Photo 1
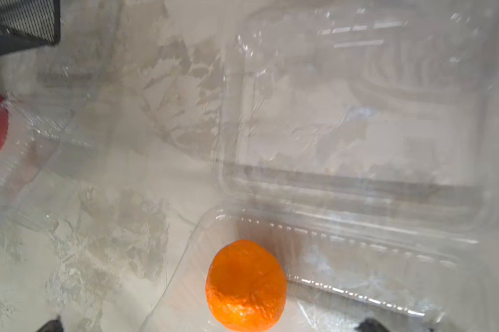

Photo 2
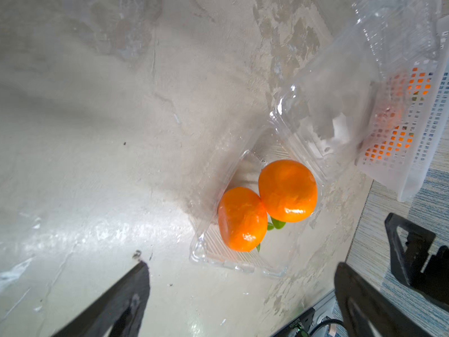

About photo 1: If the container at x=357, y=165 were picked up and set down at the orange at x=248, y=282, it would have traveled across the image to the left.
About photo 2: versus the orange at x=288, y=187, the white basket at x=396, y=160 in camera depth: farther
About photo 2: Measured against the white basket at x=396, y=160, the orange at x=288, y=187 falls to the left in the image.
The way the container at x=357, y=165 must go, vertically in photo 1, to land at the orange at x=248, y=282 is down.
